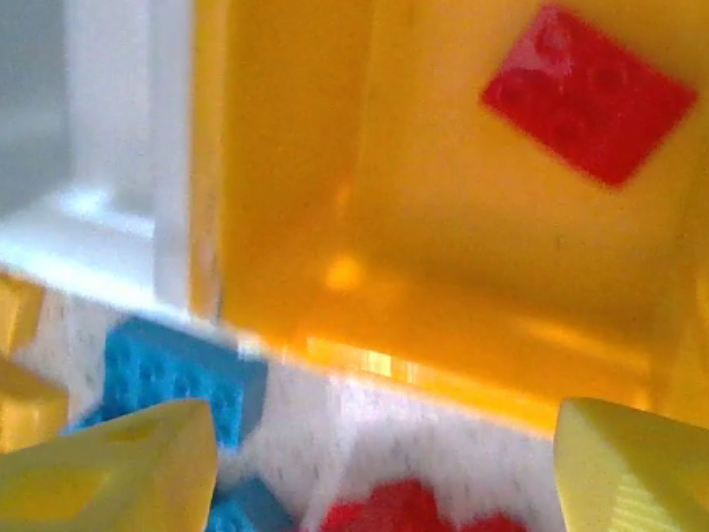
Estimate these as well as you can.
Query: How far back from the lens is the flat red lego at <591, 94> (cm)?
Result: around 16.1 cm
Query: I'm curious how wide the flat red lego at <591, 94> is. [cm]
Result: around 3.2 cm
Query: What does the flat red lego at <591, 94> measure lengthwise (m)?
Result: around 0.046 m
